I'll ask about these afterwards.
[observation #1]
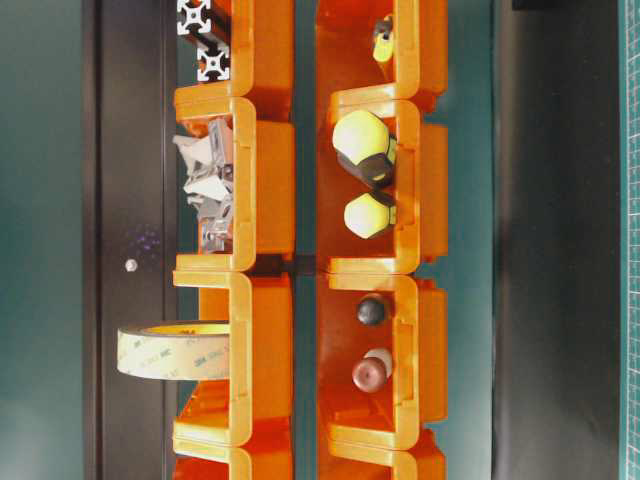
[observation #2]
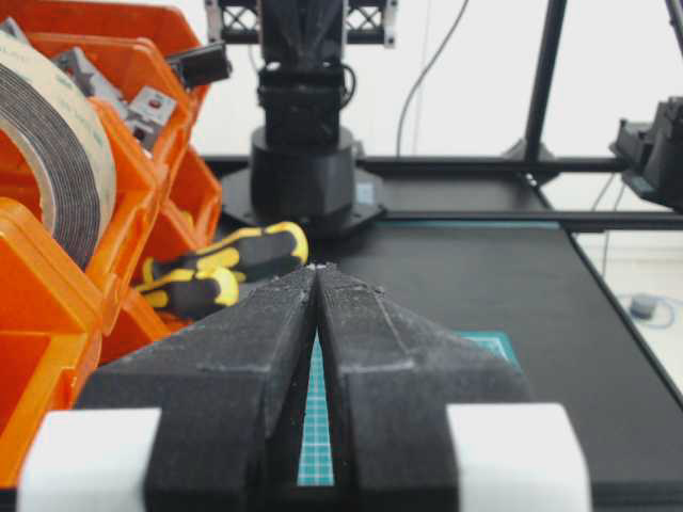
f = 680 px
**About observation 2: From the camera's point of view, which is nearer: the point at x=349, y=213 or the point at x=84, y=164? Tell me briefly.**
The point at x=84, y=164, it seems.

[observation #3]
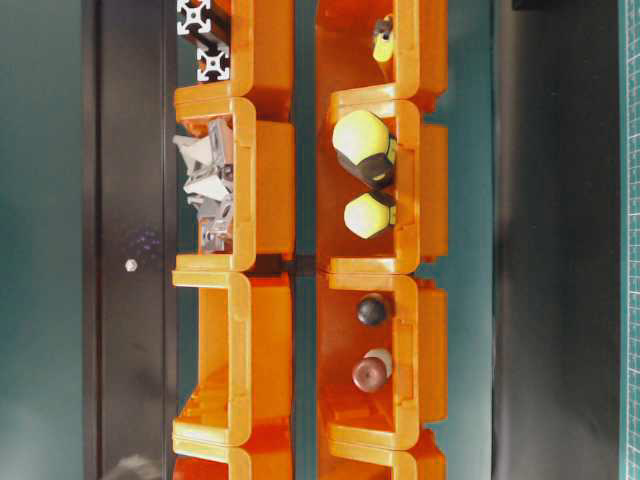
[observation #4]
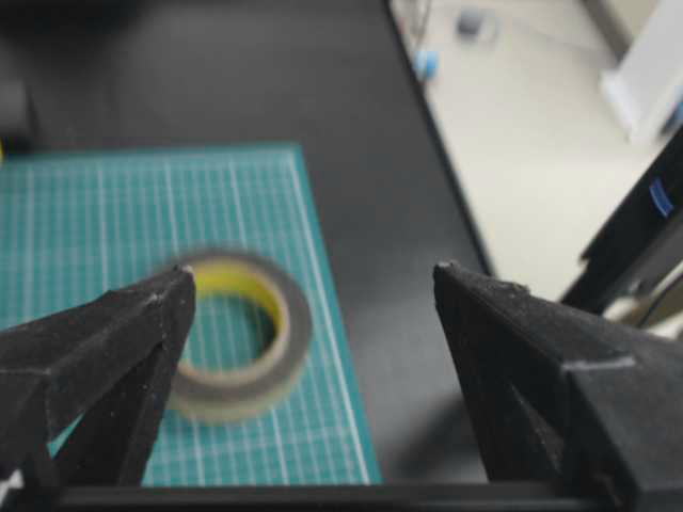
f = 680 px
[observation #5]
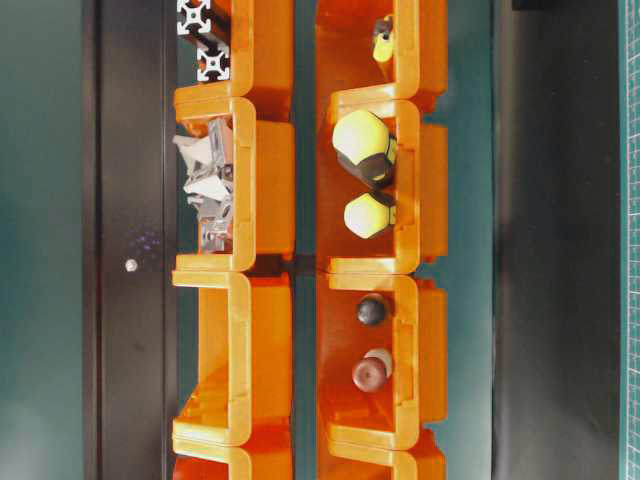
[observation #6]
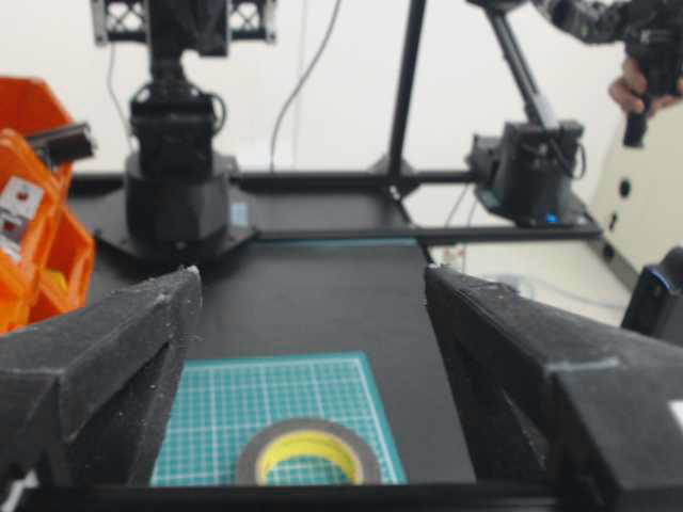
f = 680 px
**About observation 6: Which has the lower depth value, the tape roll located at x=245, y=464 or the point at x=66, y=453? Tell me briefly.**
The point at x=66, y=453 is nearer.

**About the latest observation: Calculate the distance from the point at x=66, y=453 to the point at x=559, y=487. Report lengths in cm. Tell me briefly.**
Somewhere around 7 centimetres.

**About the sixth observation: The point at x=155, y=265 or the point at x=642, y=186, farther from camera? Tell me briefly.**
The point at x=642, y=186 is further away.

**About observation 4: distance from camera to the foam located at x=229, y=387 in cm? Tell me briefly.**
I'd estimate 41 centimetres.

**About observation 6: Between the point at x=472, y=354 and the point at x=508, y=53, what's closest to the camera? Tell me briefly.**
That would be the point at x=472, y=354.

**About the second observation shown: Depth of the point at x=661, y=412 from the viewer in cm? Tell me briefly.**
9 centimetres from the camera.

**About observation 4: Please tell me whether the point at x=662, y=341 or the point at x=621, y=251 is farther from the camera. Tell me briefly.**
The point at x=621, y=251.

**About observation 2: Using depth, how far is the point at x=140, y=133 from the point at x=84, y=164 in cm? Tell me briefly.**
Approximately 13 centimetres.

